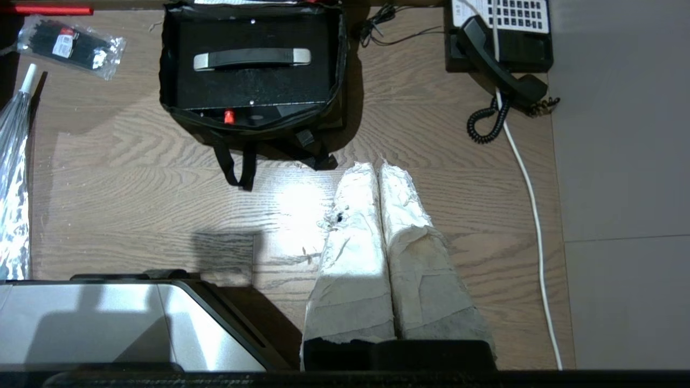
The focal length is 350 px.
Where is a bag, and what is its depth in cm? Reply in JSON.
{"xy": [245, 121], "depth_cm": 59.3}
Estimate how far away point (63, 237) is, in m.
0.701
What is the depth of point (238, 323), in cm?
46.4
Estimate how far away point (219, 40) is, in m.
0.597
